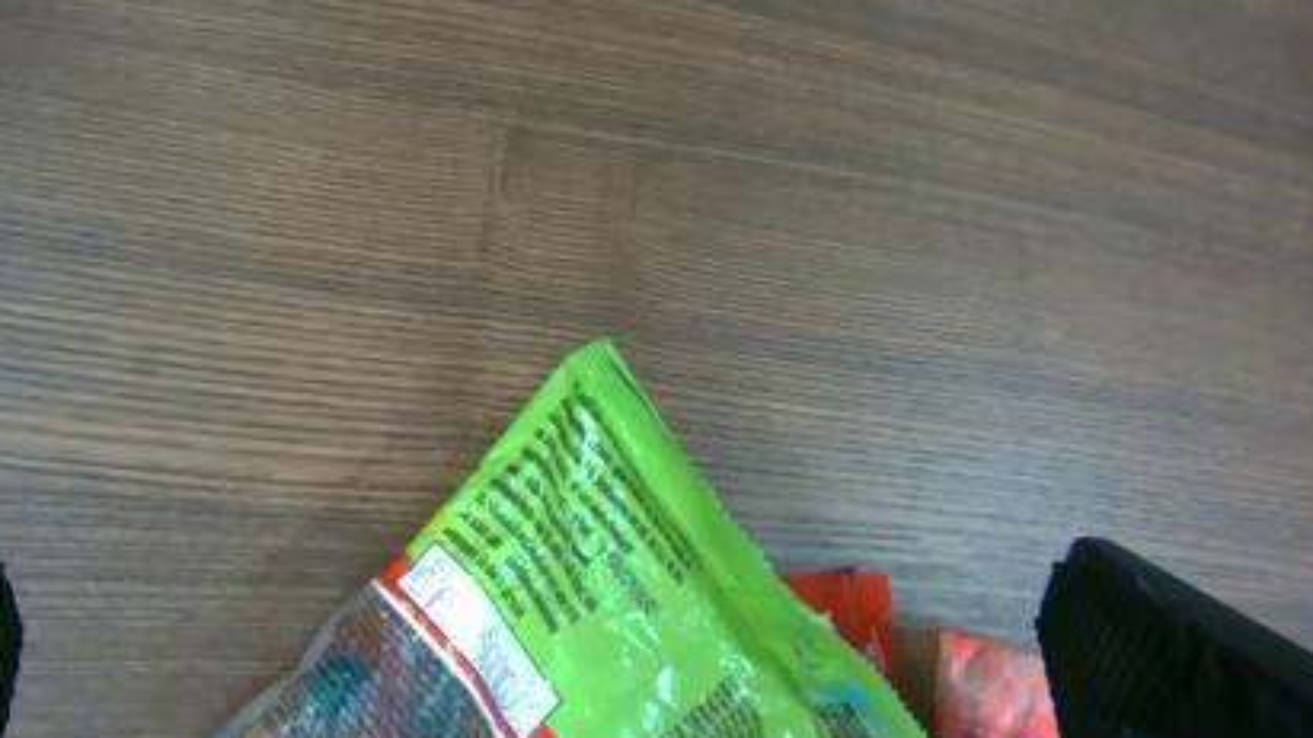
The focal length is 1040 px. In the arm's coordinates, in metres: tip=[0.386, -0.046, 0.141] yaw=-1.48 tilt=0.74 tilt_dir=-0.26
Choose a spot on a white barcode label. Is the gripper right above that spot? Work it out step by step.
White barcode label: pixel (439, 583)
Where the gripper would land: (326, 526)
Offset right in the image ~ 0.020 m
Offset up in the image ~ -0.011 m
Image right, in the arm's axes = (cos(yaw), sin(yaw)) = (cos(-1.48), sin(-1.48)) = (0.091, -0.996)
Image up, in the arm's axes = (-sin(yaw), cos(yaw)) = (0.996, 0.091)
Move = offset right * image right + offset up * image up = 0.020 * (0.091, -0.996) + (-0.011) * (0.996, 0.091) = (-0.009, -0.021) m
Goal = tip + move = (0.386, -0.046) + (-0.009, -0.021) = (0.377, -0.067) m
Distance to move = sqrt((-0.009)**2 + (-0.021)**2) = 0.023 m
Lined up (within 0.02 m)? 0.023 >= 0.02, so no
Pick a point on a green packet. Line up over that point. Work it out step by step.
Green packet: pixel (579, 659)
Where the gripper would land: (326, 526)
Offset right in the image ~ 0.054 m
Offset up in the image ~ -0.028 m
Image right, in the arm's axes = (cos(yaw), sin(yaw)) = (cos(-1.48), sin(-1.48)) = (0.091, -0.996)
Image up, in the arm's axes = (-sin(yaw), cos(yaw)) = (0.996, 0.091)
Move = offset right * image right + offset up * image up = 0.054 * (0.091, -0.996) + (-0.028) * (0.996, 0.091) = (-0.023, -0.056) m
Goal = tip + move = (0.386, -0.046) + (-0.023, -0.056) = (0.363, -0.102) m
Distance to move = sqrt((-0.023)**2 + (-0.056)**2) = 0.061 m
Lined up before moving (within 0.02 m)? 0.061 >= 0.02, so no
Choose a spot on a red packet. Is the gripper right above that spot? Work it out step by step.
Red packet: pixel (998, 723)
Where the gripper would land: (326, 526)
Offset right in the image ~ 0.159 m
Offset up in the image ~ -0.047 m
Image right, in the arm's axes = (cos(yaw), sin(yaw)) = (cos(-1.48), sin(-1.48)) = (0.091, -0.996)
Image up, in the arm's axes = (-sin(yaw), cos(yaw)) = (0.996, 0.091)
Move = offset right * image right + offset up * image up = 0.159 * (0.091, -0.996) + (-0.047) * (0.996, 0.091) = (-0.032, -0.163) m
Goal = tip + move = (0.386, -0.046) + (-0.032, -0.163) = (0.354, -0.209) m
Distance to move = sqrt((-0.032)**2 + (-0.163)**2) = 0.166 m
Lined up (within 0.02 m)? 0.166 >= 0.02, so no
